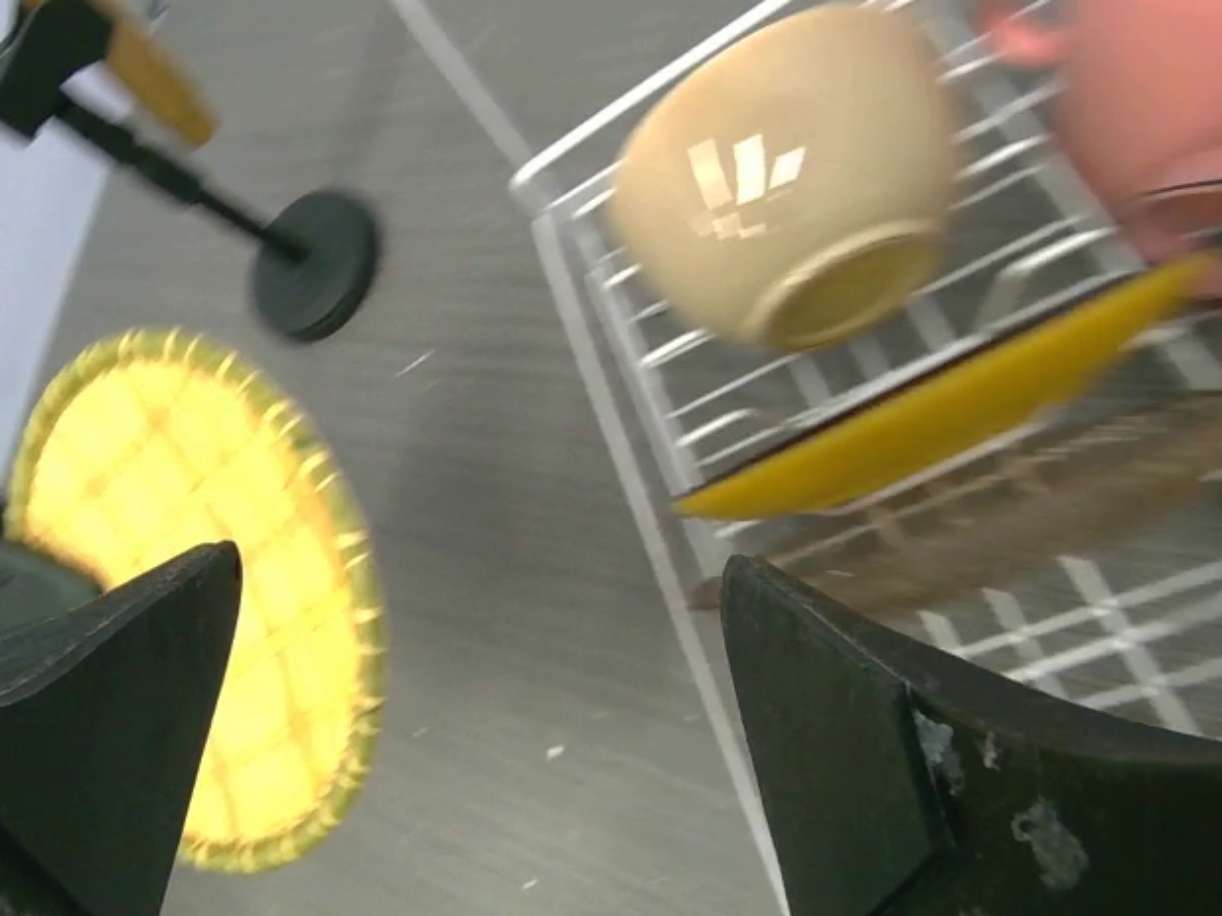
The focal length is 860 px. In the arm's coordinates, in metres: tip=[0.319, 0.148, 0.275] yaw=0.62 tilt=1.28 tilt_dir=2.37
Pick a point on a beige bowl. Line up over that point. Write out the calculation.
Beige bowl: pixel (784, 178)
Going straight down, the gripper lands at: (803, 695)
Offset right in the image ≈ 0.047 m (measured parallel to the ground, though from here the point appears left of the landing spot)
Offset up in the image ≈ 0.128 m
Image right, in the arm's axes = (cos(yaw), sin(yaw)) = (cos(0.62), sin(0.62)) = (0.814, 0.581)
Image up, in the arm's axes = (-sin(yaw), cos(yaw)) = (-0.581, 0.814)
Move = offset right × image right + offset up × image up = 0.047 × (0.814, 0.581) + 0.128 × (-0.581, 0.814) = (-0.036, 0.131) m
Target = tip + move = (0.319, 0.148) + (-0.036, 0.131) = (0.283, 0.279) m
Distance to move = √((-0.036)² + 0.131²) = 0.136 m
Already lined up (within 0.02 m)? 0.136 ≥ 0.02, so no
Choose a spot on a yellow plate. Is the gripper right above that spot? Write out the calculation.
Yellow plate: pixel (174, 458)
Going straight down, the gripper lands at: (803, 695)
Offset right in the image ≈ -0.143 m
Offset up in the image ≈ 0.064 m
Image right, in the arm's axes = (cos(yaw), sin(yaw)) = (cos(0.62), sin(0.62)) = (0.814, 0.581)
Image up, in the arm's axes = (-sin(yaw), cos(yaw)) = (-0.581, 0.814)
Move = offset right × image right + offset up × image up = -0.143 × (0.814, 0.581) + 0.064 × (-0.581, 0.814) = (-0.154, -0.031) m
Target = tip + move = (0.319, 0.148) + (-0.154, -0.031) = (0.165, 0.117) m
Distance to move = √((-0.154)² + (-0.031)²) = 0.157 m
Lined up (within 0.02 m)? 0.157 ≥ 0.02, so no
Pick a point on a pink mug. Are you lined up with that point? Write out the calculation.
Pink mug: pixel (1191, 74)
Going straight down, the gripper lands at: (803, 695)
Offset right in the image ≈ 0.148 m
Offset up in the image ≈ 0.144 m
Image right, in the arm's axes = (cos(yaw), sin(yaw)) = (cos(0.62), sin(0.62)) = (0.814, 0.581)
Image up, in the arm's axes = (-sin(yaw), cos(yaw)) = (-0.581, 0.814)
Move = offset right × image right + offset up × image up = 0.148 × (0.814, 0.581) + 0.144 × (-0.581, 0.814) = (0.037, 0.203) m
Target = tip + move = (0.319, 0.148) + (0.037, 0.203) = (0.356, 0.351) m
Distance to move = √(0.037² + 0.203²) = 0.206 m
Lined up (within 0.02 m)? 0.206 ≥ 0.02, so no
